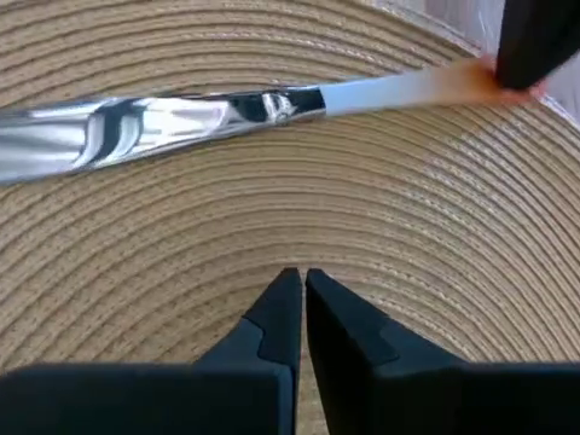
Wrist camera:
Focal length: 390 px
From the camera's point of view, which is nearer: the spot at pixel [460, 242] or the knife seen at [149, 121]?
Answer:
the knife seen at [149, 121]
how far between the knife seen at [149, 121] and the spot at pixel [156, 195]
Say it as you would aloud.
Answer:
two centimetres
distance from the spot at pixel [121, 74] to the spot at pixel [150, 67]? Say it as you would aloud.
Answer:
one centimetre
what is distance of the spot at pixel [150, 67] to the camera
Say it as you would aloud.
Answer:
twelve centimetres
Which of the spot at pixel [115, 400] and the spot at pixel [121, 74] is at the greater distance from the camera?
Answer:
the spot at pixel [121, 74]
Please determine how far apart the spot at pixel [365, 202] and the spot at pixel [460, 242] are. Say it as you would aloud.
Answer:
four centimetres
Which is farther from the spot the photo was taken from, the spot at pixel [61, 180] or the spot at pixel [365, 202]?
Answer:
the spot at pixel [365, 202]
